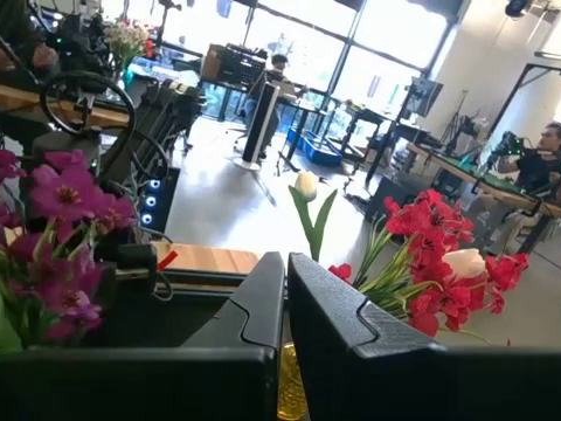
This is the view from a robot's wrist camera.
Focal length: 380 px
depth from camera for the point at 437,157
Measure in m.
about 3.404 meters
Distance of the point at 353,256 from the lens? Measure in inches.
about 118.7 inches
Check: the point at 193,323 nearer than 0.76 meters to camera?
yes
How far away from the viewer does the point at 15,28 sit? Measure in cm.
about 142.2 centimeters
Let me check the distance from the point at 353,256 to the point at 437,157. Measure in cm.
about 121.7 centimeters
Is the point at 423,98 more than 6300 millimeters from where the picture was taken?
no
